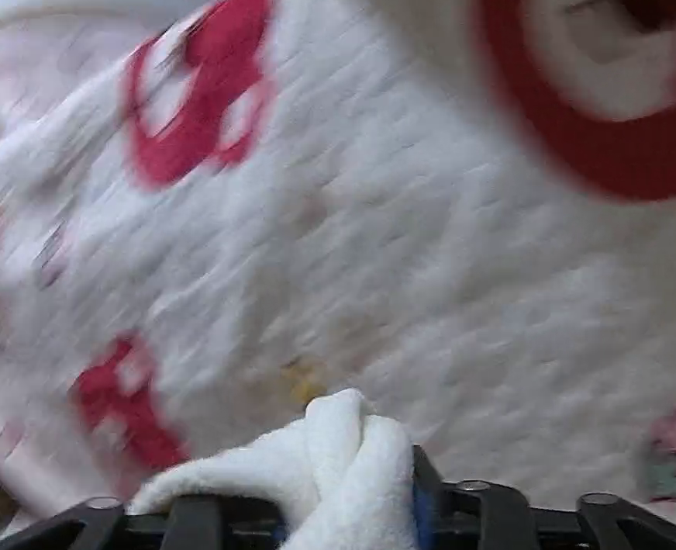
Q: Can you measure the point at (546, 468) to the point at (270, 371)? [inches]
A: 8.9 inches
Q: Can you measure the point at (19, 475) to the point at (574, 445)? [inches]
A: 30.8 inches
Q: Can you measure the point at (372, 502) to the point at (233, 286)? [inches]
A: 14.4 inches
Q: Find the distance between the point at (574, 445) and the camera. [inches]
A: 13.5 inches
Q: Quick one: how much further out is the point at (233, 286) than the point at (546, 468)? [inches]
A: 3.5 inches
